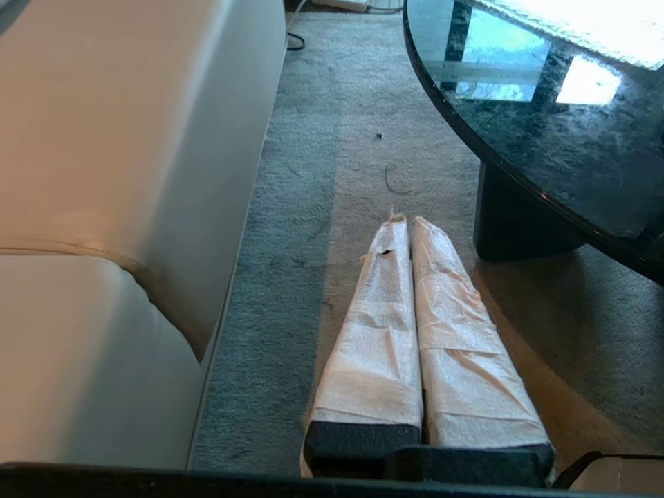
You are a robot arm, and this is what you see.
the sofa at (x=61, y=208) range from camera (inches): 16.4
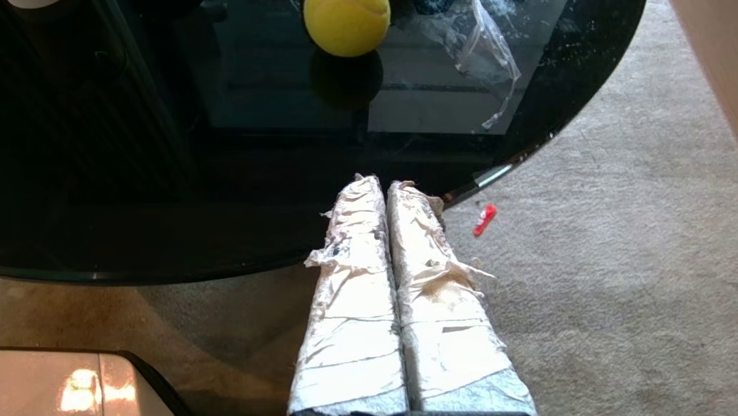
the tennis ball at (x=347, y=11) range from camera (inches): 12.8
